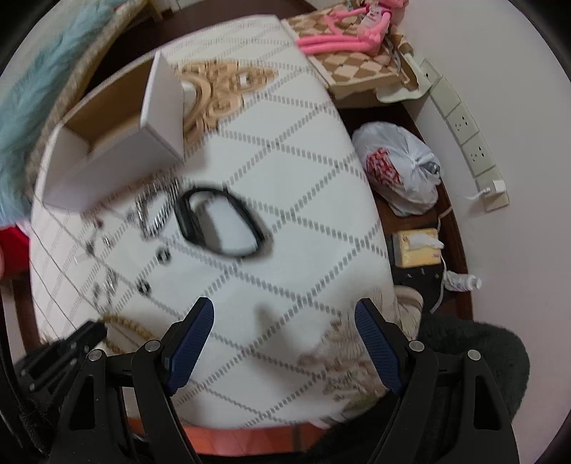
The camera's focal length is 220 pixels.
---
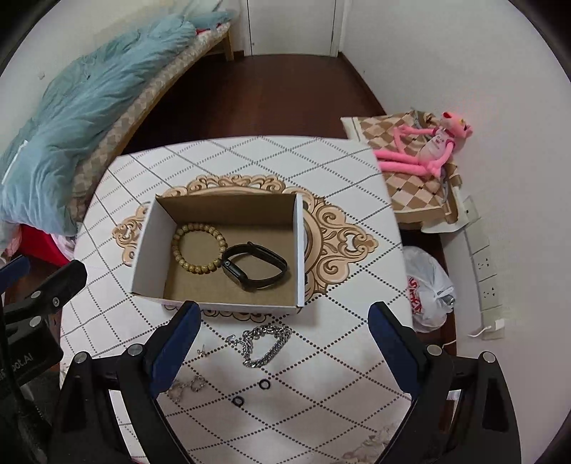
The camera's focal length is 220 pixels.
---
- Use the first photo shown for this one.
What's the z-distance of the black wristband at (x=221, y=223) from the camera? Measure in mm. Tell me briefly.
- Around 177 millimeters.
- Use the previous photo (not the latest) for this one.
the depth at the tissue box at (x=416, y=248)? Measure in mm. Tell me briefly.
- Somewhere near 499 millimeters.
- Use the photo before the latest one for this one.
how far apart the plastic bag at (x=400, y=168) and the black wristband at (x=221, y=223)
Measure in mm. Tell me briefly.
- It comes to 436 millimeters.
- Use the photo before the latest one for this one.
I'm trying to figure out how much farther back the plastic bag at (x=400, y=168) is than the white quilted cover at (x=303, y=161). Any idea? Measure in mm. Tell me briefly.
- by 254 millimeters
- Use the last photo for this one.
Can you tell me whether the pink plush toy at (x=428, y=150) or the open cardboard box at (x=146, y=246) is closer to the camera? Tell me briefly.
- The open cardboard box, I think.
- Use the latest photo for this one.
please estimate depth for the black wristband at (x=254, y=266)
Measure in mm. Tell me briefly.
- Looks like 269 millimeters.
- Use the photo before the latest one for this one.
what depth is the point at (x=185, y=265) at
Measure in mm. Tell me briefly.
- That's 175 millimeters.
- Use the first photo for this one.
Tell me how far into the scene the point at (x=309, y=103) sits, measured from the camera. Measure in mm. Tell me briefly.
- Approximately 187 millimeters.
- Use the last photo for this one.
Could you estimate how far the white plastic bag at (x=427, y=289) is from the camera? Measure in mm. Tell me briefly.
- Roughly 514 millimeters.
